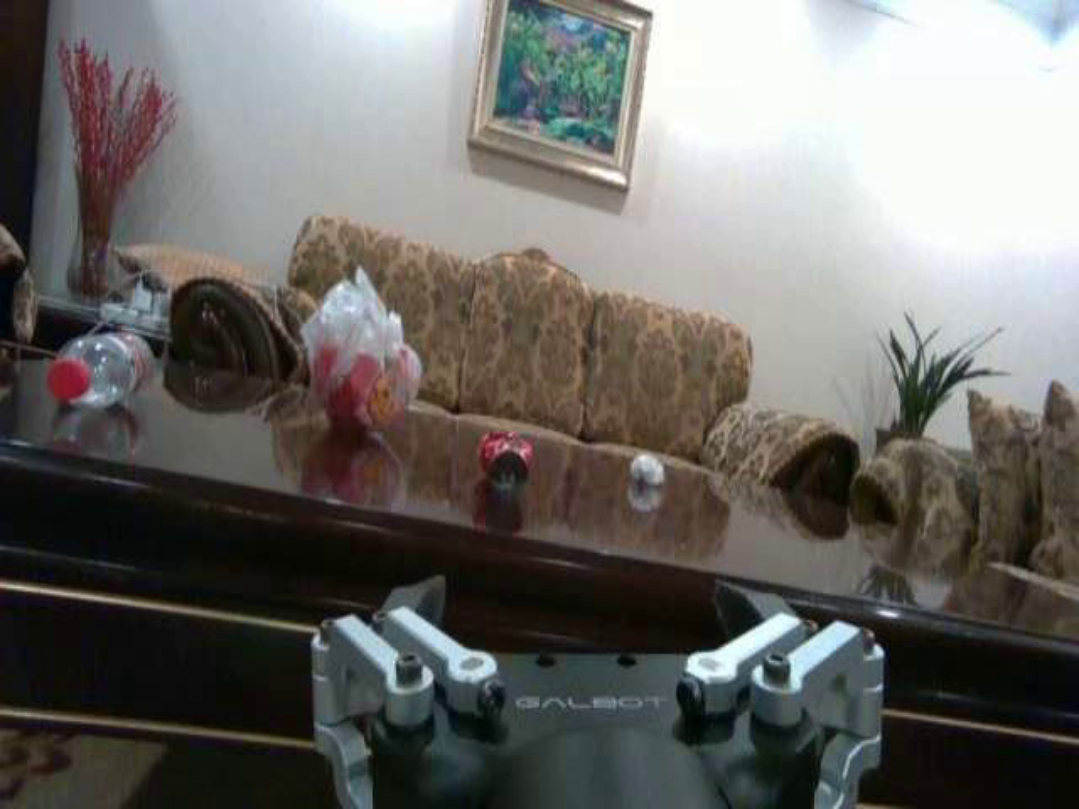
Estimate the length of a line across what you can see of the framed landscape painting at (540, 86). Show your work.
Physical size ≈ 77.3 cm
Edge pixels: (477, 79), (641, 99)
Apparent size = sqrt((641 - 477)^2 + (99 - 79)^2) = 165 px
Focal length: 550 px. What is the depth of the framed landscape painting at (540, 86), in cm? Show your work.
Depth = focal length * physical size / apparent size = 550 * 77.3 / 165 = 257.7 cm
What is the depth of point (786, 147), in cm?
272.3
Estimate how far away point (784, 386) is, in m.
2.814
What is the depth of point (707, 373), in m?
2.398
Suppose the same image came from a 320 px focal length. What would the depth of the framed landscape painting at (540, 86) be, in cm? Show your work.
Depth = focal length * physical size / apparent size = 320 * 77.3 / 165 = 149.9 cm
